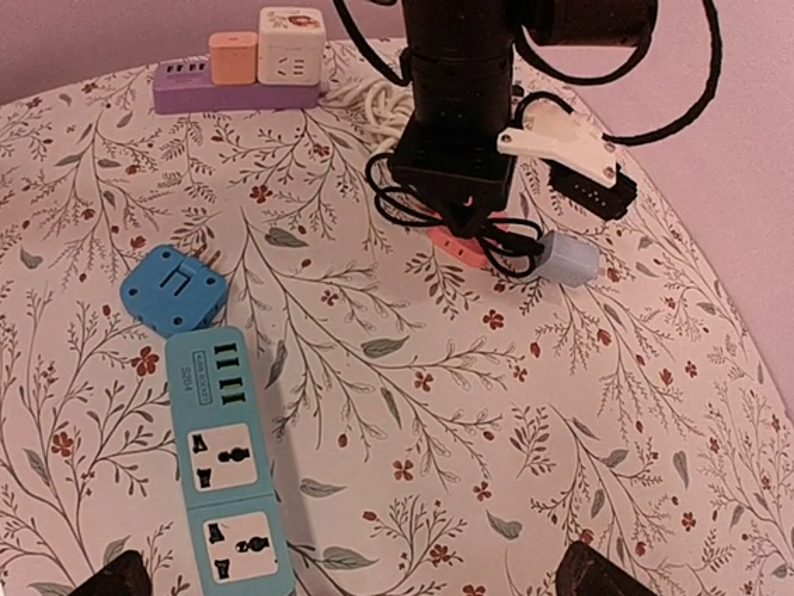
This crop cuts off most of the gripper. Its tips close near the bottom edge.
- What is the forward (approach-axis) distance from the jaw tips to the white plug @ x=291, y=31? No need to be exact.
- Moving straight along its axis, the tool tip reaches the level of the white plug @ x=291, y=31 after 35 centimetres.
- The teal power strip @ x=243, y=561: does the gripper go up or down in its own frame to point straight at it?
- To aim directly at the teal power strip @ x=243, y=561, the end effector must shift, in its own frame, down.
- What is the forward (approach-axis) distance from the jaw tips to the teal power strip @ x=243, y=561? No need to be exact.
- Moving straight along its axis, the tool tip reaches the level of the teal power strip @ x=243, y=561 after 9 centimetres.
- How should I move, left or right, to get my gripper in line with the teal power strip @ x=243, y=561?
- To grasp the teal power strip @ x=243, y=561, the jaws have to slide left.
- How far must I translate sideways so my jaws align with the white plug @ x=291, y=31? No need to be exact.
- Taken left-right from the claw, the white plug @ x=291, y=31 is located 5 centimetres left.
